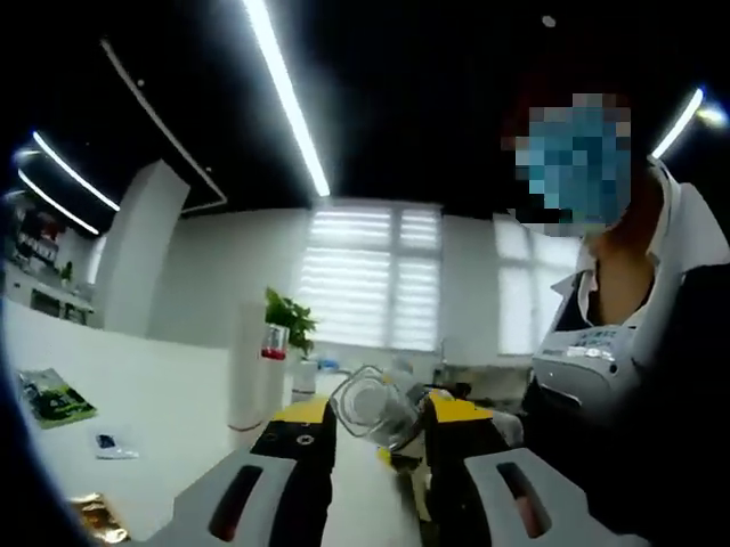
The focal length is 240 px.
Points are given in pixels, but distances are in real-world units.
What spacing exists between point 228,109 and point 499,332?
3.718 meters

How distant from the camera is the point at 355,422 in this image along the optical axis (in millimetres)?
109

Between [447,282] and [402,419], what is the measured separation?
104.53 inches

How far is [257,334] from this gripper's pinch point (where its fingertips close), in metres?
0.195

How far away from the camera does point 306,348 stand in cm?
113.1

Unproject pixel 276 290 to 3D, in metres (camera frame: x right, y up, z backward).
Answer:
(-1.176, -0.018, -2.681)

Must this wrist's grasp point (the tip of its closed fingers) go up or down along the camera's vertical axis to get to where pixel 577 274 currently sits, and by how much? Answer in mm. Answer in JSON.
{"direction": "up", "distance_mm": 72}

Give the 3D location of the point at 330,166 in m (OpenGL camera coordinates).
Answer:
(-0.545, 1.430, -2.556)

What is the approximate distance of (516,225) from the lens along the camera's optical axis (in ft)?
9.149

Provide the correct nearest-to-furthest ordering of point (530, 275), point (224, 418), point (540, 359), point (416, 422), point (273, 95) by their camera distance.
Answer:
point (416, 422), point (540, 359), point (224, 418), point (273, 95), point (530, 275)

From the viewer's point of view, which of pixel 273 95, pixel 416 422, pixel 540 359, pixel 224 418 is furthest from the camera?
pixel 273 95

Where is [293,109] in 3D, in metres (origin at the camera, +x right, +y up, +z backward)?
(-0.659, 1.422, -1.455)

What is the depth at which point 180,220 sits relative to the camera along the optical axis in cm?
304.6

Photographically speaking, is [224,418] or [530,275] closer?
[224,418]

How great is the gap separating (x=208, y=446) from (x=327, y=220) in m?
2.963

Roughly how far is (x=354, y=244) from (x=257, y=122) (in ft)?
5.962

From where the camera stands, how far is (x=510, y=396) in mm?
2147

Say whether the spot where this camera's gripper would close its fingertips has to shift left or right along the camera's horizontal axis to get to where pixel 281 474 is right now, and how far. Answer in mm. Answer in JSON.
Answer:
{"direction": "left", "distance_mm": 24}

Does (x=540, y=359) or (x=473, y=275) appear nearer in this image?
(x=540, y=359)

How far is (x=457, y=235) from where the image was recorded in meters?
2.790

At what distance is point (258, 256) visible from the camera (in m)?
2.797

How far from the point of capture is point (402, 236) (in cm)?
284.1

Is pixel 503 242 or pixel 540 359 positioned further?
pixel 503 242

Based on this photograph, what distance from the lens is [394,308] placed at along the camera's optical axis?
2.602 metres

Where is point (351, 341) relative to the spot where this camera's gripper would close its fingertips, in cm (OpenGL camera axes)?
(-25.9, -51.1, -239.7)

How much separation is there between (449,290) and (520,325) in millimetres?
963

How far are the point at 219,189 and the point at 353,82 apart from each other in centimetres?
224.1
